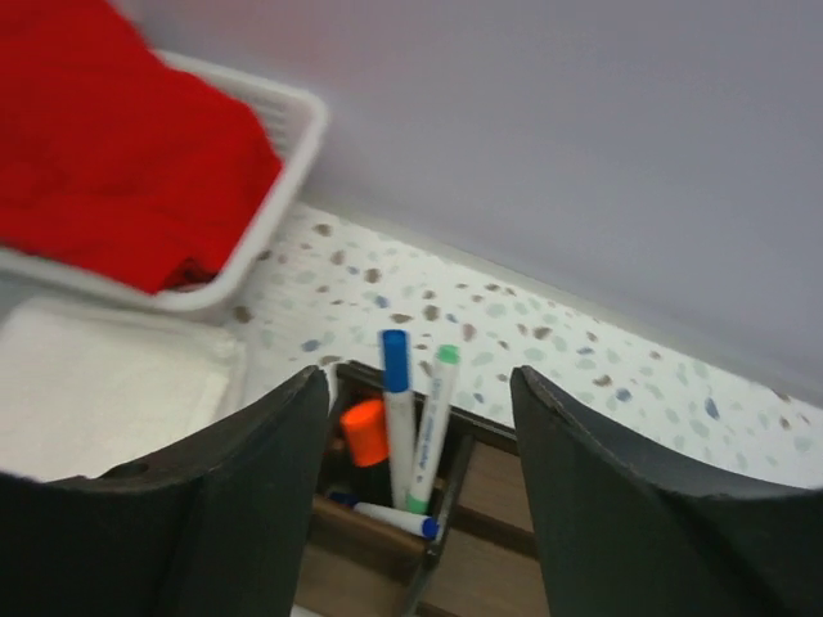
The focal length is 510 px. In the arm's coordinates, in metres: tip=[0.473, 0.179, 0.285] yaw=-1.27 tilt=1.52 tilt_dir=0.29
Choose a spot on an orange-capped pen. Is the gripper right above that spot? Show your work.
Orange-capped pen: at (365, 432)
Going straight down, the gripper lands at: (381, 518)
Gap right in the picture ~ -0.012 m
Gap up in the picture ~ 0.042 m
Picture right, in the arm's axes = (cos(yaw), sin(yaw)) = (cos(-1.27), sin(-1.27)) = (0.296, -0.955)
Picture up, in the arm's axes = (-sin(yaw), cos(yaw)) = (0.955, 0.296)
Move = gap right * picture right + gap up * picture up = -0.012 * (0.296, -0.955) + 0.042 * (0.955, 0.296) = (0.037, 0.024) m
New position = tip + move = (0.473, 0.179) + (0.037, 0.024) = (0.510, 0.203) m
Length of the move = sqrt(0.037**2 + 0.024**2) = 0.044 m
Lined up (within 0.02 m)? 0.044 >= 0.02, so no
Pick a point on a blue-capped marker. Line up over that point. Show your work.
Blue-capped marker: at (396, 399)
Going straight down, the gripper lands at: (381, 518)
Gap right in the picture ~ 0.002 m
Gap up in the picture ~ 0.051 m
Picture right, in the arm's axes = (cos(yaw), sin(yaw)) = (cos(-1.27), sin(-1.27)) = (0.296, -0.955)
Picture up, in the arm's axes = (-sin(yaw), cos(yaw)) = (0.955, 0.296)
Move = gap right * picture right + gap up * picture up = 0.002 * (0.296, -0.955) + 0.051 * (0.955, 0.296) = (0.049, 0.013) m
New position = tip + move = (0.473, 0.179) + (0.049, 0.013) = (0.522, 0.192) m
Length of the move = sqrt(0.049**2 + 0.013**2) = 0.051 m
Lined up before moving (within 0.02 m)? 0.051 >= 0.02, so no
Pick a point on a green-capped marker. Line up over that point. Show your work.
Green-capped marker: at (435, 418)
Going straight down, the gripper lands at: (381, 518)
Gap right in the picture ~ 0.024 m
Gap up in the picture ~ 0.044 m
Picture right, in the arm's axes = (cos(yaw), sin(yaw)) = (cos(-1.27), sin(-1.27)) = (0.296, -0.955)
Picture up, in the arm's axes = (-sin(yaw), cos(yaw)) = (0.955, 0.296)
Move = gap right * picture right + gap up * picture up = 0.024 * (0.296, -0.955) + 0.044 * (0.955, 0.296) = (0.049, -0.010) m
New position = tip + move = (0.473, 0.179) + (0.049, -0.010) = (0.522, 0.169) m
Length of the move = sqrt(0.049**2 + (-0.010)**2) = 0.050 m
Lined up before moving (within 0.02 m)? 0.050 >= 0.02, so no
